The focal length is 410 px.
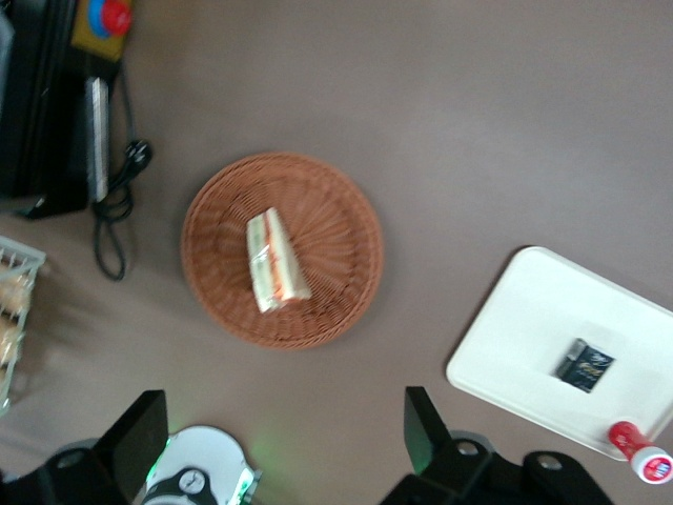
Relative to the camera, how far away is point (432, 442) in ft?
0.37

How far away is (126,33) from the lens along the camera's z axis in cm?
57.7

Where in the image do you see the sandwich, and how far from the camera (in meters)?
(274, 260), 0.557 meters

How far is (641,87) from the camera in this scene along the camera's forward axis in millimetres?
564

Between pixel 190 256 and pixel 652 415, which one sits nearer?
pixel 190 256

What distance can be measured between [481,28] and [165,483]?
819mm

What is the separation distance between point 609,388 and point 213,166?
735 millimetres

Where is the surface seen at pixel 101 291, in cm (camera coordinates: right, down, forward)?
(-39.7, 5.7, 67.7)

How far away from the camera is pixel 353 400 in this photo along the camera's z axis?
0.70 m

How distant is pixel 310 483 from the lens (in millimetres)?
750

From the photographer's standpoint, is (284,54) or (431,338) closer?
(284,54)

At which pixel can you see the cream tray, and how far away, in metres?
(526, 327), 0.655 metres

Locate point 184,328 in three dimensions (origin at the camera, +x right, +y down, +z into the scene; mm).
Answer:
(-261, 119, 687)

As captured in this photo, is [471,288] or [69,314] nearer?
[471,288]

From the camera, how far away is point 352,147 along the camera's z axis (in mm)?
603

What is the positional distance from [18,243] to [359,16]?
639mm

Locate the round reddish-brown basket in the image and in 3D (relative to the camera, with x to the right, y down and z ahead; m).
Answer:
(337,225), at (-0.003, -0.049, 0.619)

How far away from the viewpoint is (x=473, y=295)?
2.127 ft

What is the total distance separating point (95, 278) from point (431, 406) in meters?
0.69

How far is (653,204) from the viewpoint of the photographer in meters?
0.60
